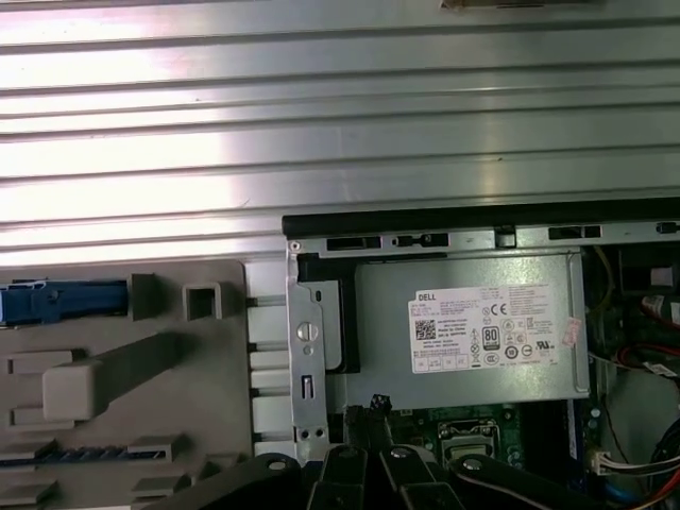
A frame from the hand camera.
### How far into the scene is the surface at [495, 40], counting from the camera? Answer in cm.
It's roughly 38.2 cm from the lens.

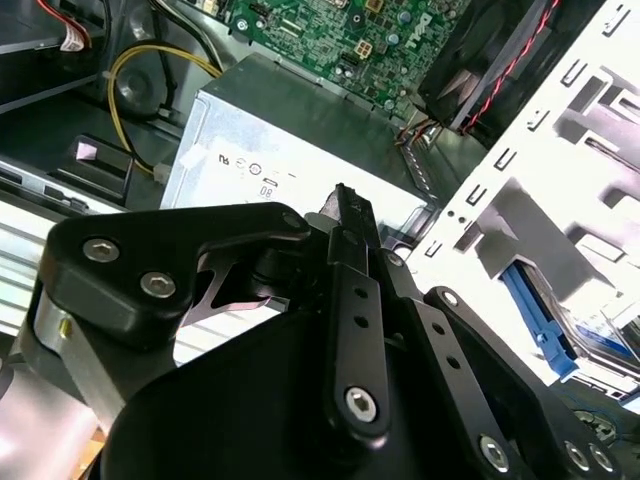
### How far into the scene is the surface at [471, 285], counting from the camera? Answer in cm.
It's roughly 44.5 cm from the lens.

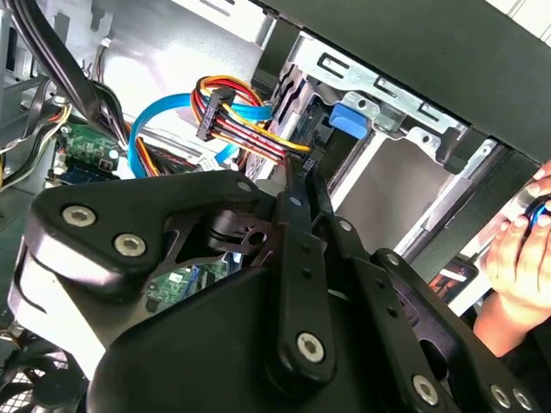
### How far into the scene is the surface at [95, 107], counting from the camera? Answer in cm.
It's roughly 19.8 cm from the lens.

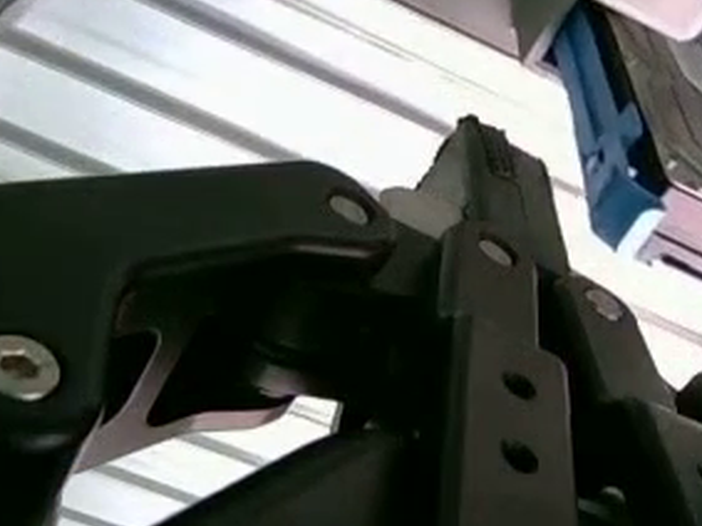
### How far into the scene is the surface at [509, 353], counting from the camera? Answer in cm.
It's roughly 9.8 cm from the lens.

